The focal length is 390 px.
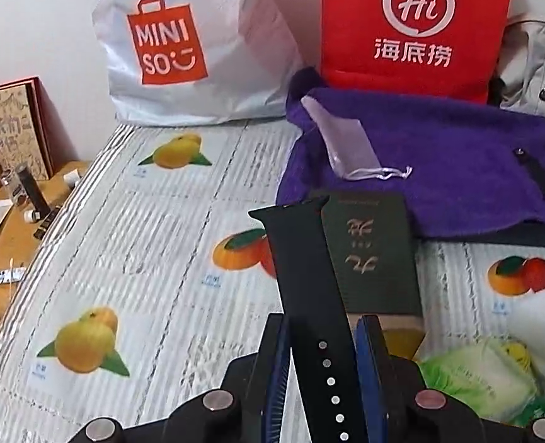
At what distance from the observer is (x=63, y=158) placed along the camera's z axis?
772mm

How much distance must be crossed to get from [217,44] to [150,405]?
336 millimetres

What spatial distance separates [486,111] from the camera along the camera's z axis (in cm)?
43.2

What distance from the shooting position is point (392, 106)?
0.451 metres

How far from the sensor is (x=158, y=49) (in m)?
0.377

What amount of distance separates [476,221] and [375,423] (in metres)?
0.281

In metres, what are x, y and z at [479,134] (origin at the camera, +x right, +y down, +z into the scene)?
(0.263, -0.115, 0.440)

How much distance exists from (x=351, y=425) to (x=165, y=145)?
40.7 cm

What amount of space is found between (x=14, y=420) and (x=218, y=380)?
0.183 meters

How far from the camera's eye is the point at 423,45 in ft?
1.345

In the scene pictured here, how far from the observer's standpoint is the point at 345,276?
24.3cm

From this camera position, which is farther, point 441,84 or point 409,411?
point 441,84

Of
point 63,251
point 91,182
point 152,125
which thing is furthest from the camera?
point 152,125

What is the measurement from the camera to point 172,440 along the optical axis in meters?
0.067

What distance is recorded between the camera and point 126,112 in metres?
0.484

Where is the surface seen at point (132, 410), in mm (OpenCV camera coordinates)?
(-105, 135, 246)

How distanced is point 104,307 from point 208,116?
256 mm

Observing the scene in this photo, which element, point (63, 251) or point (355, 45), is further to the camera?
point (355, 45)

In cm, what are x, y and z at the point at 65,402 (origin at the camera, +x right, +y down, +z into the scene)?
(-16.5, 13.7, 24.7)

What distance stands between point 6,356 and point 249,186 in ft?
0.968

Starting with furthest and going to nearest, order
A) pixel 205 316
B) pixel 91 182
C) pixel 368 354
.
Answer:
pixel 91 182 > pixel 205 316 > pixel 368 354

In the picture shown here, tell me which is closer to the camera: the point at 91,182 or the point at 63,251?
the point at 63,251

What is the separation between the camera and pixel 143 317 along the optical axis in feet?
0.986
